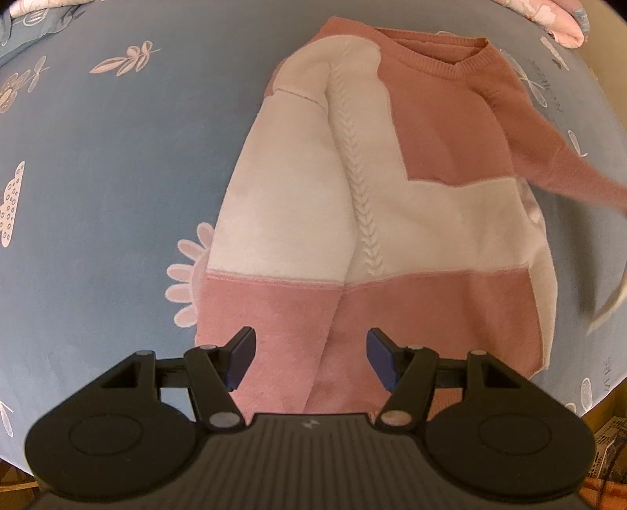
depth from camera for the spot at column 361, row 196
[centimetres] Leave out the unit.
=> 28
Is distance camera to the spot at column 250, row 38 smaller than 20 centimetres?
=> no
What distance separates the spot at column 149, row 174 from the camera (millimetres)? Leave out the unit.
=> 279
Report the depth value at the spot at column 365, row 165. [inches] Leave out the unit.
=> 11
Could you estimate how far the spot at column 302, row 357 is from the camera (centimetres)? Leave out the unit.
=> 25
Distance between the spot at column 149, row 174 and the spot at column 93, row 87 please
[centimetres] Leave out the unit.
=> 24
